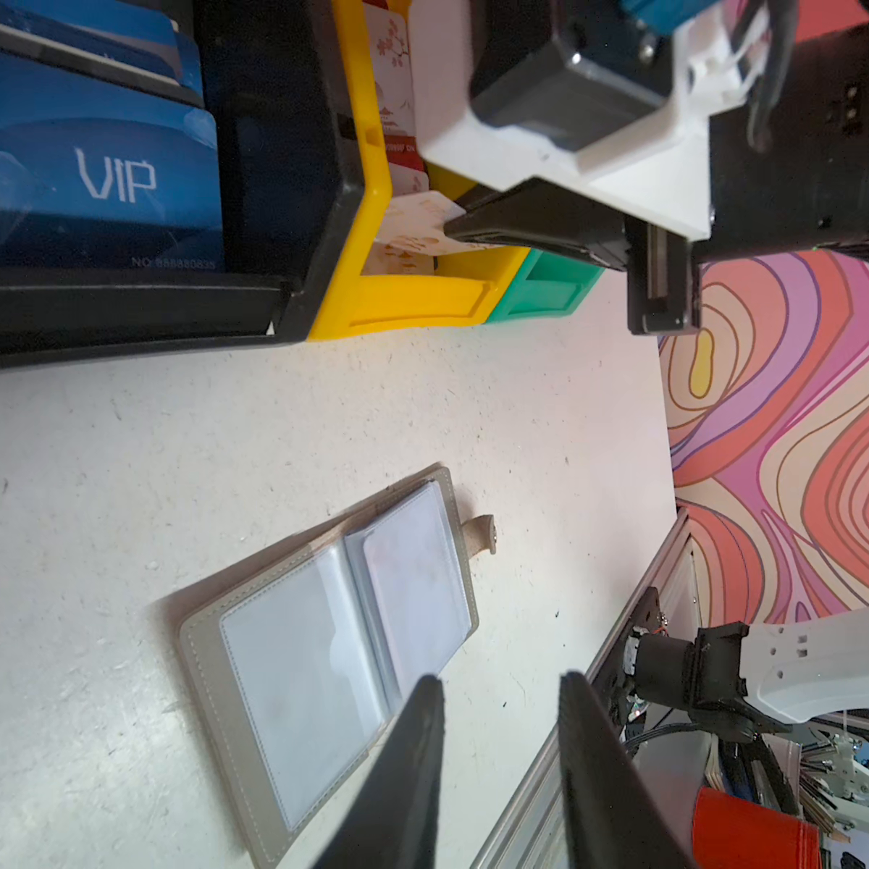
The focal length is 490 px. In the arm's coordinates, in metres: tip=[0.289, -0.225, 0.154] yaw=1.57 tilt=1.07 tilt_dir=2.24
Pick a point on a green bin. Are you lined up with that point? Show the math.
Green bin: pixel (542, 290)
Spot straight below the gripper: (166, 608)
Gap right in the picture ≈ 0.197 m
Gap up in the picture ≈ 0.163 m
Picture right, in the arm's axes = (cos(yaw), sin(yaw)) = (cos(1.57), sin(1.57)) = (0.001, 1.000)
Picture up, in the arm's axes = (-sin(yaw), cos(yaw)) = (-1.000, 0.001)
Move = gap right · picture right + gap up · picture up = 0.197 · (0.001, 1.000) + 0.163 · (-1.000, 0.001) = (-0.163, 0.197) m
New position = tip + move = (0.289, -0.225) + (-0.163, 0.197) = (0.126, -0.028) m
Length of the move = √((-0.163)² + 0.197²) = 0.256 m
Lined up (within 0.02 m)? 0.256 ≥ 0.02, so no
